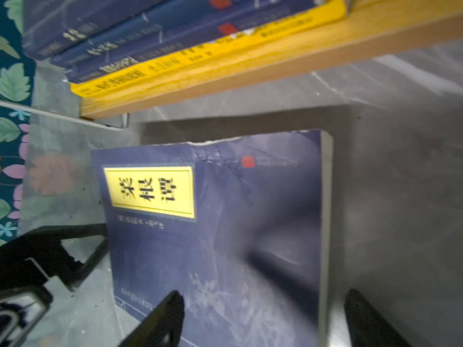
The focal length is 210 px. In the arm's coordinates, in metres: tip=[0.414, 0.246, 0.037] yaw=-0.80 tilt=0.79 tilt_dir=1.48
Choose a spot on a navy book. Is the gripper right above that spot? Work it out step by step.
Navy book: at (224, 242)
Where the gripper would land: (268, 295)
Gap right in the image ≈ -0.025 m
Gap up in the image ≈ 0.022 m
Image right, in the arm's axes = (cos(yaw), sin(yaw)) = (cos(-0.80), sin(-0.80)) = (0.697, -0.717)
Image up, in the arm's axes = (-sin(yaw), cos(yaw)) = (0.717, 0.697)
Move = gap right × image right + gap up × image up = -0.025 × (0.697, -0.717) + 0.022 × (0.717, 0.697) = (-0.002, 0.033) m
Goal = tip + move = (0.414, 0.246) + (-0.002, 0.033) = (0.412, 0.279) m
Distance to move = √((-0.002)² + 0.033²) = 0.033 m
Lined up (within 0.02 m)? 0.033 ≥ 0.02, so no
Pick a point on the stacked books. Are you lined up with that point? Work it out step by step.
Stacked books: at (175, 42)
Where the gripper would land: (268, 295)
Gap right in the image ≈ -0.021 m
Gap up in the image ≈ 0.105 m
Image right, in the arm's axes = (cos(yaw), sin(yaw)) = (cos(-0.80), sin(-0.80)) = (0.697, -0.717)
Image up, in the arm's axes = (-sin(yaw), cos(yaw)) = (0.717, 0.697)
Move = gap right × image right + gap up × image up = -0.021 × (0.697, -0.717) + 0.105 × (0.717, 0.697) = (0.061, 0.088) m
Goal = tip + move = (0.414, 0.246) + (0.061, 0.088) = (0.475, 0.334) m
Distance to move = √(0.061² + 0.088²) = 0.107 m
Lined up (within 0.02 m)? 0.107 ≥ 0.02, so no
